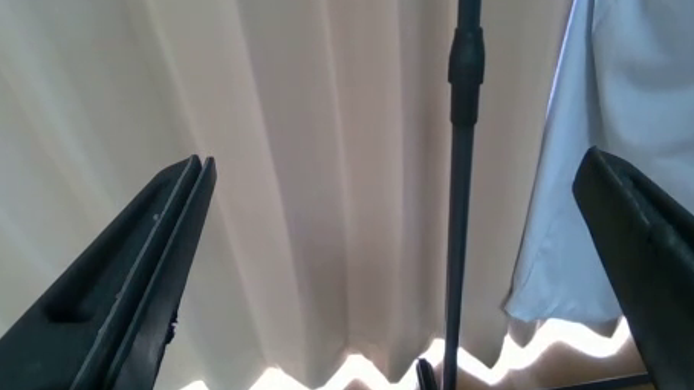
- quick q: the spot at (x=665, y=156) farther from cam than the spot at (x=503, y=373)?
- no
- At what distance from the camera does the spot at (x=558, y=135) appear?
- ~555 mm
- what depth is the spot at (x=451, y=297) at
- ~544 mm
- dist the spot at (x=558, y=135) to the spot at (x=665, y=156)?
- ~108 mm
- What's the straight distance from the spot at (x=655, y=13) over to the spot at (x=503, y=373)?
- ~777 mm
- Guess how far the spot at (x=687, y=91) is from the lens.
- ~472 mm
